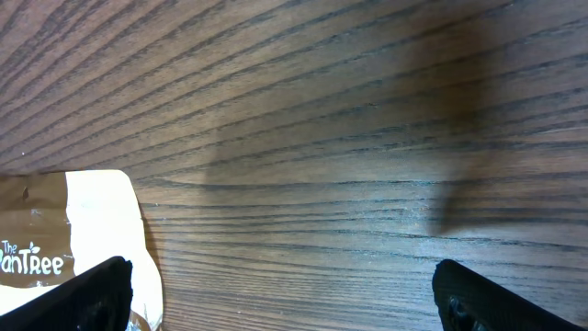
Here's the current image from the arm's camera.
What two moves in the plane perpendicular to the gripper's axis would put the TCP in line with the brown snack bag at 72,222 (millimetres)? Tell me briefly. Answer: Shift 122mm to the left and 26mm down.
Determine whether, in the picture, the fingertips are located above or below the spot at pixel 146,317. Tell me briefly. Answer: In the picture, the fingertips are above the spot at pixel 146,317.
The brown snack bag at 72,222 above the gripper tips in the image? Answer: Yes.
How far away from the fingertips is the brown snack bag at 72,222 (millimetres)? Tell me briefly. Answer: 139mm in a straight line.
